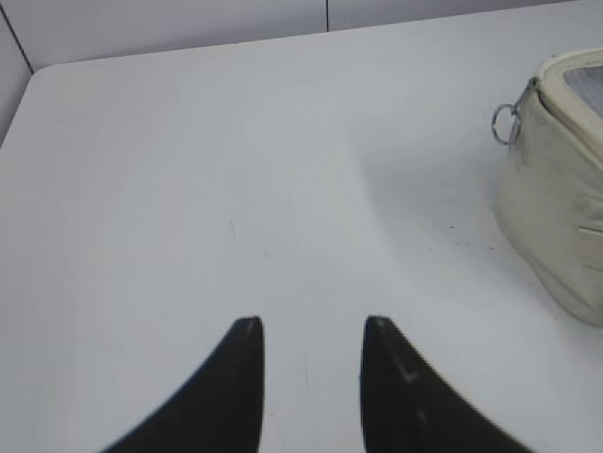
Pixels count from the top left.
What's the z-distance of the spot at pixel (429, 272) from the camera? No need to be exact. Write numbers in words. four hundred twenty-eight millimetres
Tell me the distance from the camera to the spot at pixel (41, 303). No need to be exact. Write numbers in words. four hundred thirty-eight millimetres
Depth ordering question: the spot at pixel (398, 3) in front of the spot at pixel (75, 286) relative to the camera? no
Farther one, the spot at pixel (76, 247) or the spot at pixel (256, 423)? the spot at pixel (76, 247)
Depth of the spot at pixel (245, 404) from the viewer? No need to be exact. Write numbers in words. ninety-five millimetres
